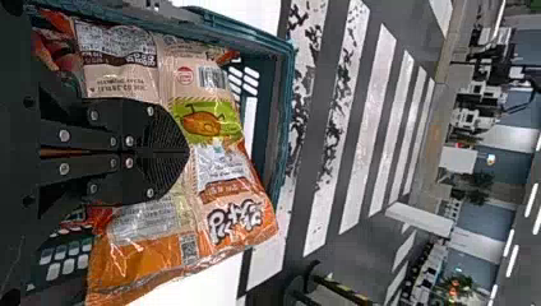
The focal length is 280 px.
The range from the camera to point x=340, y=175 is 271.8 centimeters.
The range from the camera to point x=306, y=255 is 253.5 centimeters.
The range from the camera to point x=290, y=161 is 198.4 centimeters.
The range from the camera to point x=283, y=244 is 216.2 centimeters.
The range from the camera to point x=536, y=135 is 1072.2 centimeters.
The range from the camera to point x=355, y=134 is 279.6 centimeters.
